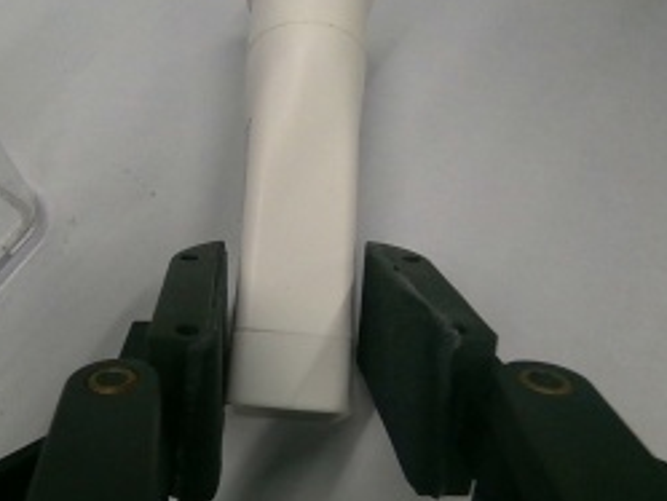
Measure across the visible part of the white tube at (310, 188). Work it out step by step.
True span ≈ 1.7 cm
Edges: (248, 185), (355, 191)
Apparent span = √((355 - 248)² + (191 - 185)²) = 107 px
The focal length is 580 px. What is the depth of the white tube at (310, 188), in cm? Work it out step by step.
Depth = focal length · true span / apparent span = 580 · 1.7 / 107 = 9.2 cm
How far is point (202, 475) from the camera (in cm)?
7.3
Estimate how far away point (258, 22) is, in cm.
10.4
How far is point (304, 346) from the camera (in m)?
0.084
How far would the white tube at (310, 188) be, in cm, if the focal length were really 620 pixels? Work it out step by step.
Depth = focal length · true span / apparent span = 620 · 1.7 / 107 = 9.9 cm
